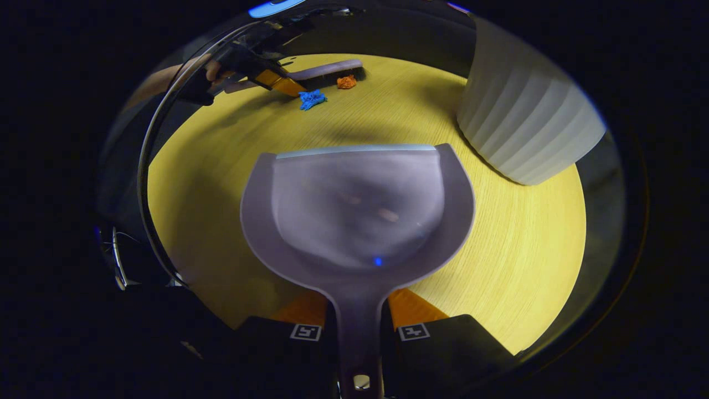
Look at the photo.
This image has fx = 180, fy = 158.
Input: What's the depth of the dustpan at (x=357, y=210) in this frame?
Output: 6.4 in
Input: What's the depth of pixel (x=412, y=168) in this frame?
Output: 6.6 in
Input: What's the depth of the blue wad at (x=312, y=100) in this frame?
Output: 8.8 in
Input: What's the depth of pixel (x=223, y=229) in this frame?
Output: 6.6 in
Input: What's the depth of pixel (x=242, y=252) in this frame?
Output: 6.1 in
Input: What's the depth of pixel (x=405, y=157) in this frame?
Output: 6.7 in
